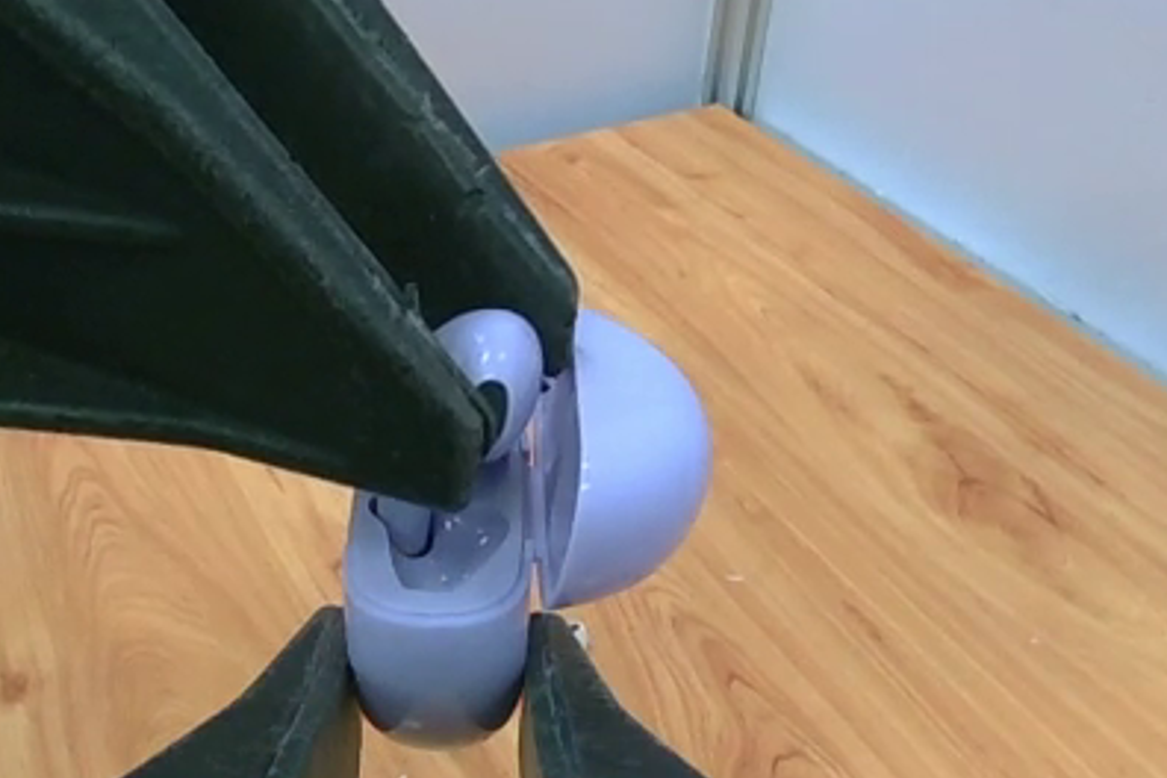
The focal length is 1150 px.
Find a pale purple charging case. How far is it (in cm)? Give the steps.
Pixel: (596, 499)
Edges: (358, 681), (670, 364)
Span in the image = sqrt((670 - 358)^2 + (681 - 364)^2) = 445 px
Real span: about 4.8 cm
Depth = focal length * real span / span in the image = 1150 * 4.8 / 445 = 12.4 cm
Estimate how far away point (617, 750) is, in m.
0.098
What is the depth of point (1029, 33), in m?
0.668
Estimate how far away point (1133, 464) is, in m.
0.567
